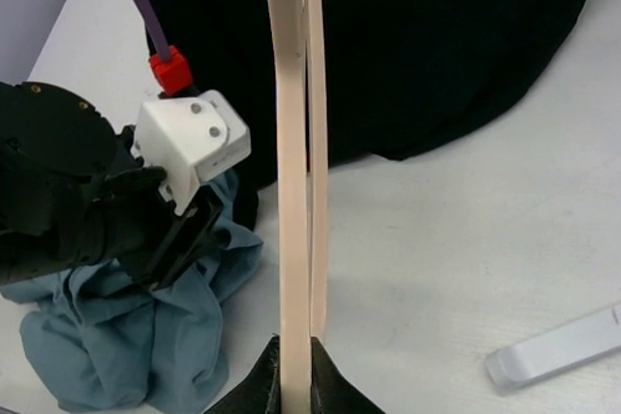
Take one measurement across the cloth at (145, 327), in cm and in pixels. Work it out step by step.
Physical size ≈ 25.3 cm
Opposite edges: (42, 381), (255, 271)
Size in pixels = √((255 - 42)² + (381 - 271)²) = 240 px
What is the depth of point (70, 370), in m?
0.495
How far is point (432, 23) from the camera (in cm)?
44.6
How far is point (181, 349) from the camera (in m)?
0.449
